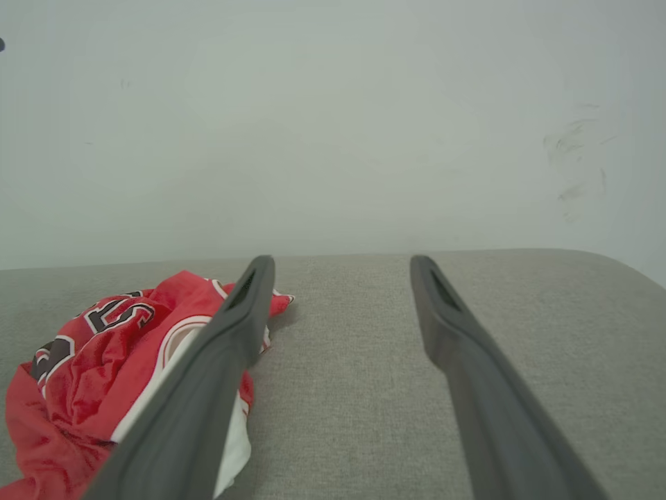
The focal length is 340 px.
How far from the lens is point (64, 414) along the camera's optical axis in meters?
0.202

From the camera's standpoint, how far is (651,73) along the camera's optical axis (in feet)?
1.623

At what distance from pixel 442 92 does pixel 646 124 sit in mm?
345

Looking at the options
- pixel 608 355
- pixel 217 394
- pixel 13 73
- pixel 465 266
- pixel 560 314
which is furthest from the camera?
pixel 13 73

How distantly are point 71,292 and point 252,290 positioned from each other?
1.484ft

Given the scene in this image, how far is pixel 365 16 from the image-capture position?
1.636 ft

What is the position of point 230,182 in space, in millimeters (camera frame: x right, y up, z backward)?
(-188, 124, -620)

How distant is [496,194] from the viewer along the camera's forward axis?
59.2 cm

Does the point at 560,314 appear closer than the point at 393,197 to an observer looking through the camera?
Yes

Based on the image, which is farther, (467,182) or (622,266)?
(467,182)

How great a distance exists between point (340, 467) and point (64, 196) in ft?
2.437

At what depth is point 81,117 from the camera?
23.38 inches

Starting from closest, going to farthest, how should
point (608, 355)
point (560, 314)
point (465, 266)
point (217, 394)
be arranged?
point (217, 394), point (608, 355), point (560, 314), point (465, 266)

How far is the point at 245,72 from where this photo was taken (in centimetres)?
54.3

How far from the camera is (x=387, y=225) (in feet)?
2.073

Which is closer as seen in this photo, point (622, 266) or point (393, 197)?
point (622, 266)

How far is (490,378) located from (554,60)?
0.622 metres

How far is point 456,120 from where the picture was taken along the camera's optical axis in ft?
1.801

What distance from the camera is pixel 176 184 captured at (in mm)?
631

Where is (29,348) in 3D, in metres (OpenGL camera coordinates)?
(-0.294, -0.095, -0.320)

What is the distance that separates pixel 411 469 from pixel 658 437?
0.166 metres

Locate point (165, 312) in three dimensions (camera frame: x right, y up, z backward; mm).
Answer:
(-138, -51, -278)

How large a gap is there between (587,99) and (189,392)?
26.90 inches
